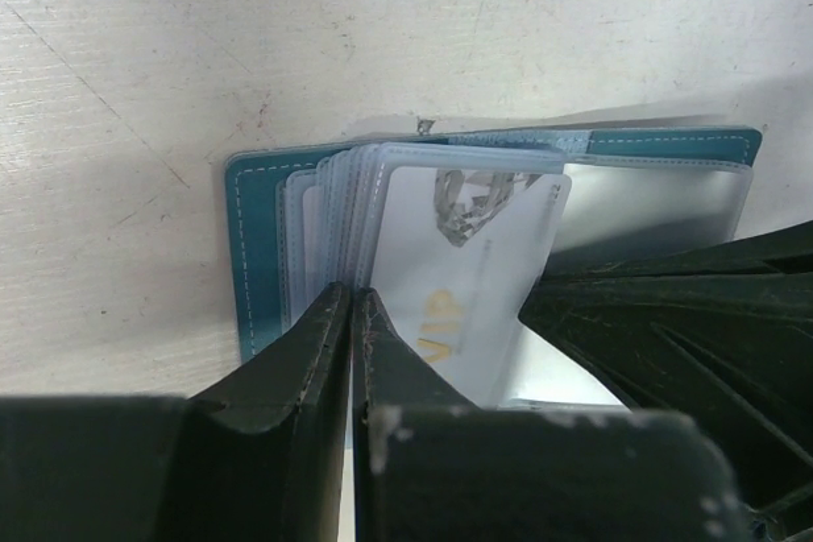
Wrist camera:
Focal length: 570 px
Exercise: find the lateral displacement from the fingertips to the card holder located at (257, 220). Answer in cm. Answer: Just about 2.3 centimetres to the left.
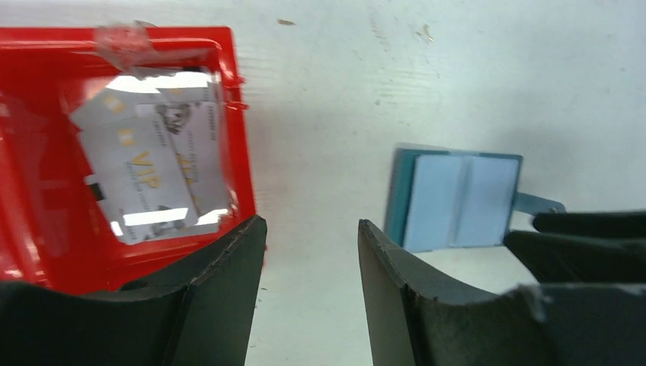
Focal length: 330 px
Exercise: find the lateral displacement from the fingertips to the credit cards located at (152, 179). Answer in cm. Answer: Just about 11.8 centimetres to the left.
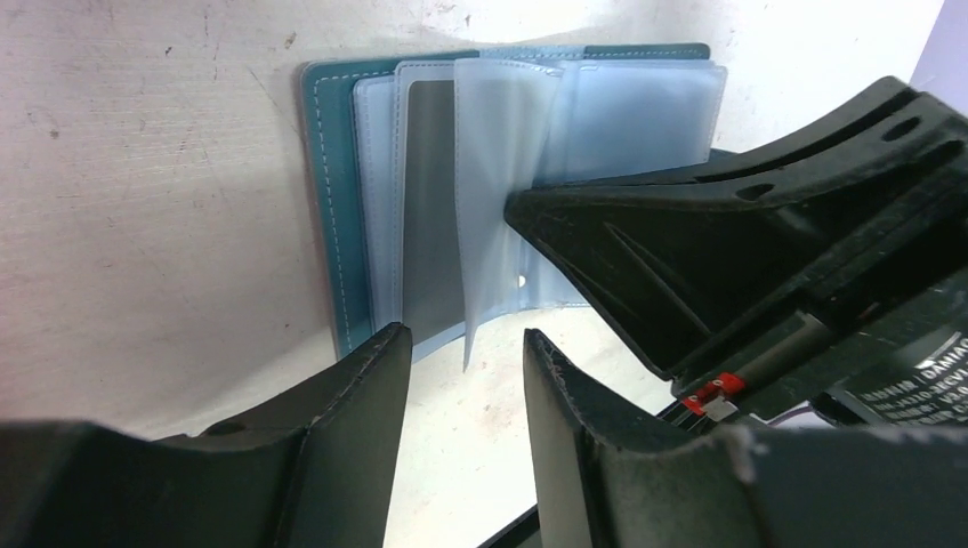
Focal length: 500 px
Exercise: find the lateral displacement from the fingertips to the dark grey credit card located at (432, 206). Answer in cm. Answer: Just about 1.2 centimetres to the left.
